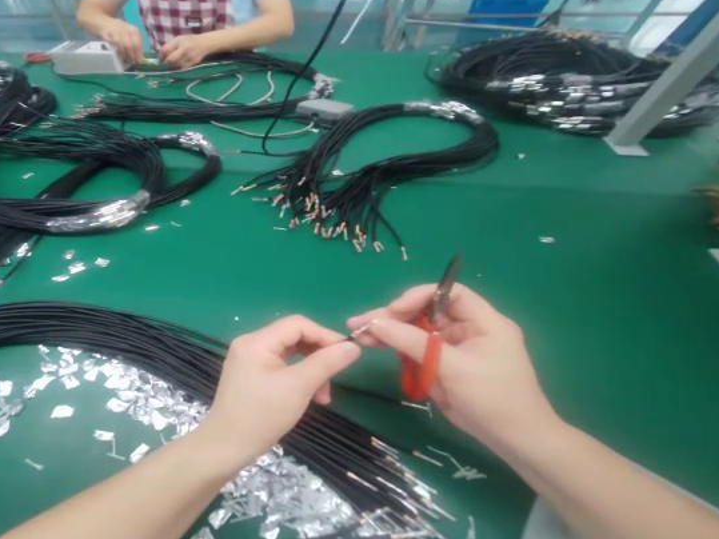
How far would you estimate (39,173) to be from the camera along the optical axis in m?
0.501

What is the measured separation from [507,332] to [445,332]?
32mm

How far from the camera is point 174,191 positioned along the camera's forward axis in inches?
19.91

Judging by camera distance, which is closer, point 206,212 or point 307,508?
point 307,508

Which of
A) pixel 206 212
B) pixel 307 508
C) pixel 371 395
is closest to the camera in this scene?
pixel 307 508

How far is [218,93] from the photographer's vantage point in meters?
0.726

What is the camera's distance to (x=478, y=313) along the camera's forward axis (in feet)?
0.883

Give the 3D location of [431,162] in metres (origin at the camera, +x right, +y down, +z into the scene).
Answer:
(0.094, -0.201, 0.629)

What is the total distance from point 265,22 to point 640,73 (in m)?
0.699

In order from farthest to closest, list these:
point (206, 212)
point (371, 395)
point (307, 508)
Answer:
point (206, 212)
point (371, 395)
point (307, 508)

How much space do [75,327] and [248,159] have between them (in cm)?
39.5

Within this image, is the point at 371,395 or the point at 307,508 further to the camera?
the point at 371,395

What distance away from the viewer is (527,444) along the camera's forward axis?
0.851 ft

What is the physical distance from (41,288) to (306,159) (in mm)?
404

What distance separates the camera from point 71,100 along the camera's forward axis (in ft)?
2.247

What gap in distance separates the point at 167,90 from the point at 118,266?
0.552m

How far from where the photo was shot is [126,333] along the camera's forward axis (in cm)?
34.1

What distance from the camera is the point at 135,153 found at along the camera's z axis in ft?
1.746

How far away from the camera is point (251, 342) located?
0.795ft

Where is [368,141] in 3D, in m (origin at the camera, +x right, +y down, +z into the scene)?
(0.012, -0.269, 0.672)

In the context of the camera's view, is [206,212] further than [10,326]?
Yes

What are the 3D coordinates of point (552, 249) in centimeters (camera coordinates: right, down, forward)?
(20.8, -3.3, 56.1)

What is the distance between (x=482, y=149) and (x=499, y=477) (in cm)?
54.4
